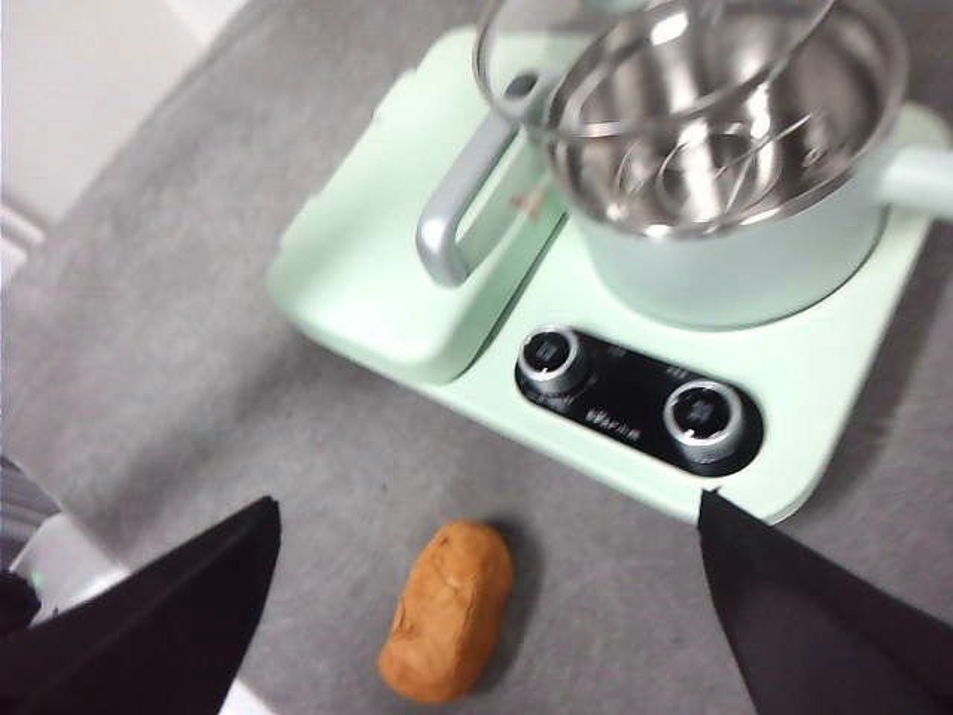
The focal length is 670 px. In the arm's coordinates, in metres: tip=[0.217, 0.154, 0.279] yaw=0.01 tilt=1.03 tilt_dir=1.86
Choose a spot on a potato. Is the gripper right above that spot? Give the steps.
Potato: at (444, 629)
Where the gripper would land: (717, 698)
Offset right in the image ≈ -0.117 m
Offset up in the image ≈ 0.030 m
Image right, in the arm's axes = (cos(yaw), sin(yaw)) = (cos(0.01), sin(0.01)) = (1.000, 0.010)
Image up, in the arm's axes = (-sin(yaw), cos(yaw)) = (-0.010, 1.000)
Move = offset right × image right + offset up × image up = -0.117 × (1.000, 0.010) + 0.030 × (-0.010, 1.000) = (-0.117, 0.029) m
New position = tip + move = (0.217, 0.154) + (-0.117, 0.029) = (0.100, 0.183) m
Distance to move = √((-0.117)² + 0.029²) = 0.121 m
Lined up (within 0.02 m)? 0.121 ≥ 0.02, so no
